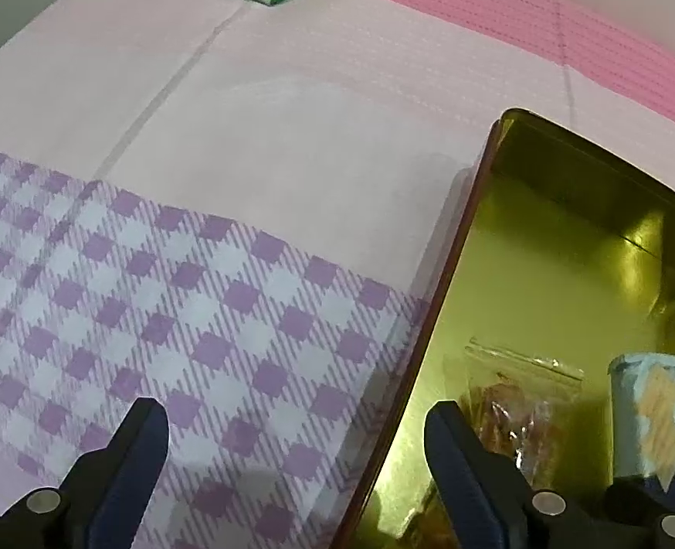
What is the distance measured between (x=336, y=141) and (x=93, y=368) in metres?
0.165

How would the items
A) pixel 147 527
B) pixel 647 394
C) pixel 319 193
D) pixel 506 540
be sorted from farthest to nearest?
pixel 319 193
pixel 647 394
pixel 147 527
pixel 506 540

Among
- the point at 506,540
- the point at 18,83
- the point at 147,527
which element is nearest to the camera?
the point at 506,540

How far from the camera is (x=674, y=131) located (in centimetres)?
31.2

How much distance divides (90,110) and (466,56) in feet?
0.829

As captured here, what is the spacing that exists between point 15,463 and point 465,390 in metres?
0.190

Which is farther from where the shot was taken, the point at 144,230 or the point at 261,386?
the point at 144,230

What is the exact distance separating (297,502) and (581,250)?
0.628 feet

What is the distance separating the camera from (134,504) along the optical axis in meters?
0.083

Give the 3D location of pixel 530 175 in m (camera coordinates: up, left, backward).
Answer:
(0.052, -0.103, -0.235)

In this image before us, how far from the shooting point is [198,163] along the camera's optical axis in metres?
0.229

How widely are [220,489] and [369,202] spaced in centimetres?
14.7

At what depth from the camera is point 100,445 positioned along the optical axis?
159mm

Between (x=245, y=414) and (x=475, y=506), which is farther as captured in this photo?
(x=245, y=414)

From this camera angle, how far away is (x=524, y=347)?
0.203m

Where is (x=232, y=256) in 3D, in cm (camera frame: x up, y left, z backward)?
(0.8, 4.6, -20.5)

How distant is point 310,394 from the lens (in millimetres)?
183

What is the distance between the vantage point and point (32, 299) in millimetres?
184

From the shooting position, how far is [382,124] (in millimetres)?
258

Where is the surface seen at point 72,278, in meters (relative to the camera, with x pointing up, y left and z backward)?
(-0.002, 0.119, -0.191)

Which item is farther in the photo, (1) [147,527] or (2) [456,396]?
(2) [456,396]

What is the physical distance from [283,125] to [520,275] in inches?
5.75

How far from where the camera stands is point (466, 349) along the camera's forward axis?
0.199 meters
